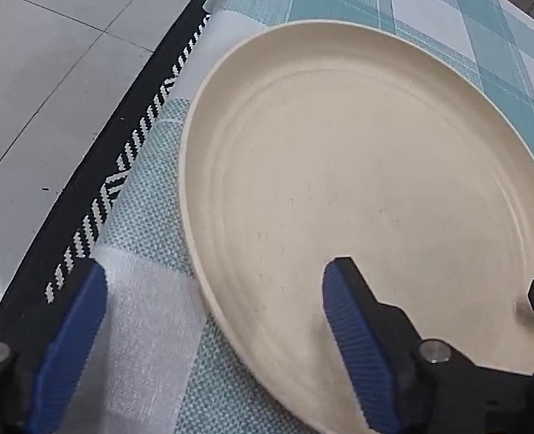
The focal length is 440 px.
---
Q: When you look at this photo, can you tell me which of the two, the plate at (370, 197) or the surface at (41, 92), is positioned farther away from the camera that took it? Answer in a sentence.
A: The surface at (41, 92) lies farther out.
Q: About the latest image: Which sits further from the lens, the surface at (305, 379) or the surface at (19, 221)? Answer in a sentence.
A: My answer is the surface at (19, 221).
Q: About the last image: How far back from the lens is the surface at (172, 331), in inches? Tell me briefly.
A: Depth: 5 inches.
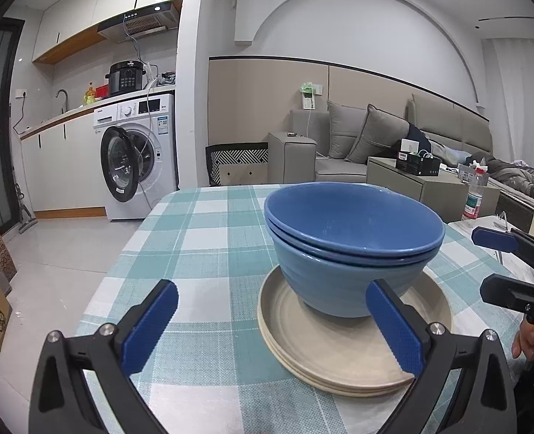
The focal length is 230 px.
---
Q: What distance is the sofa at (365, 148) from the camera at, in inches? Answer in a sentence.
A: The sofa at (365, 148) sits about 56 inches away.
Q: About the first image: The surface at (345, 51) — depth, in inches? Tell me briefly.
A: About 8 inches from the camera.
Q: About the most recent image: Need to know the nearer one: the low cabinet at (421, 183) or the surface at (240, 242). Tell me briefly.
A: The surface at (240, 242), by the look of it.
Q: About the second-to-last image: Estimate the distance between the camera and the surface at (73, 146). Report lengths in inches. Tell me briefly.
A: About 25 inches.
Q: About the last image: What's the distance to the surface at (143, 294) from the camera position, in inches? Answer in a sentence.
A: I'd say 9 inches.
